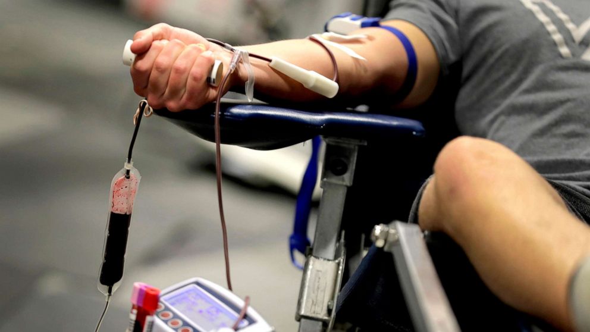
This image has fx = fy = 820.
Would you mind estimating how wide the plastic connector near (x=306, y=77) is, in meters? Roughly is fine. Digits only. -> 0.02
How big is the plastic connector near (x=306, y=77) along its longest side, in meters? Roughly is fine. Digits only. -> 0.10
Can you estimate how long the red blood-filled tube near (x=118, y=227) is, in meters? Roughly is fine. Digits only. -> 0.18
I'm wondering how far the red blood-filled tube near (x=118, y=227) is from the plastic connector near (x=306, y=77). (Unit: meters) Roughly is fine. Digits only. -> 0.32
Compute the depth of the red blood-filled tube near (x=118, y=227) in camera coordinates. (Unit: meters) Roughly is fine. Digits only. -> 1.10
